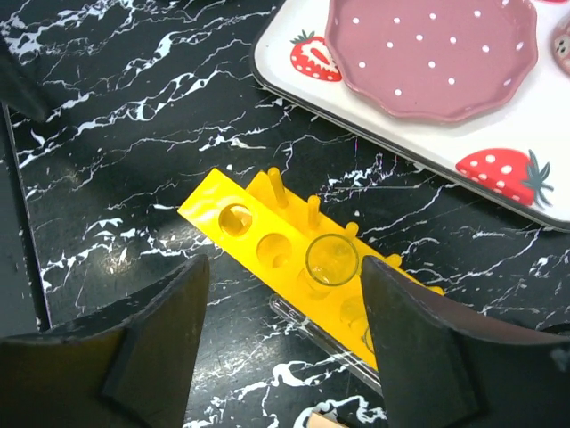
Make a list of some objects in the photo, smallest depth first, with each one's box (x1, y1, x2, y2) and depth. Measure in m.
clear glass tube: [304, 234, 360, 297], 0.212 m
yellow plastic rack: [178, 168, 423, 369], 0.221 m
white strawberry tray: [251, 0, 570, 232], 0.314 m
pink plate: [325, 0, 538, 122], 0.331 m

